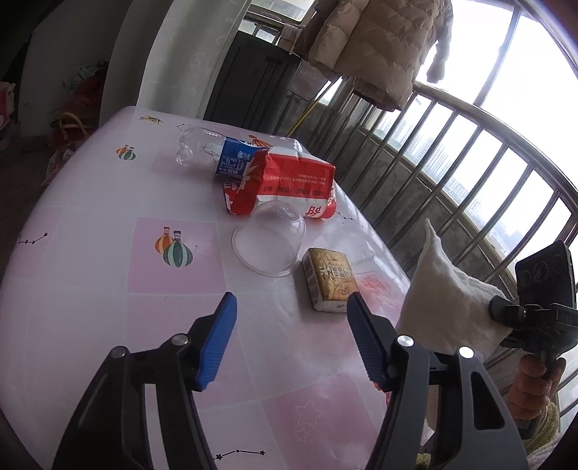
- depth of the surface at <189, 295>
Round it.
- 7 inches
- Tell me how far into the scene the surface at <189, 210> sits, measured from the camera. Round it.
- 10 inches
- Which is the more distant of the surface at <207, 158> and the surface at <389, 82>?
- The surface at <389, 82>
